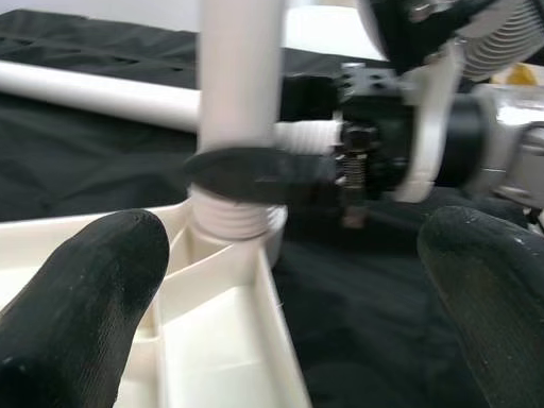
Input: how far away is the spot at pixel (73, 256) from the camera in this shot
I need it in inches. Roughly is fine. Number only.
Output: 3
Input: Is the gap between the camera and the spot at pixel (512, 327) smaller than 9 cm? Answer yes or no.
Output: yes
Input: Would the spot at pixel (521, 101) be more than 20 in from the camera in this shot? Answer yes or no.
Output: no
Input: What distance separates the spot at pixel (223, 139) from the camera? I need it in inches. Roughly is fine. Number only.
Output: 8
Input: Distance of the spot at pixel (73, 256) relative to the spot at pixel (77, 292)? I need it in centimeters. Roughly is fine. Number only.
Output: 1
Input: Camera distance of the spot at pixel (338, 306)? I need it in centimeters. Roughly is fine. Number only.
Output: 25
